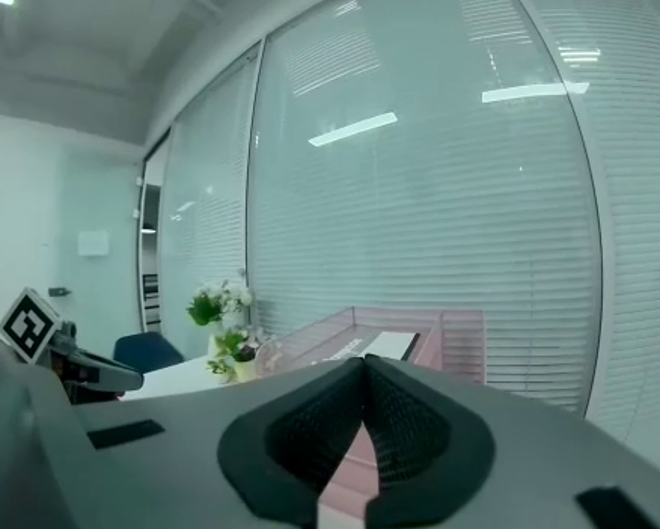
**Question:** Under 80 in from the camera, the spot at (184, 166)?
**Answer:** Yes.

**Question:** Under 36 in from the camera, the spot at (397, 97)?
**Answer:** Yes.

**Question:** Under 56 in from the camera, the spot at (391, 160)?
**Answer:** Yes.

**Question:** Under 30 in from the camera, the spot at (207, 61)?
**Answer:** No.

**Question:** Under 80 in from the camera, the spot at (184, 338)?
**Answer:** Yes.

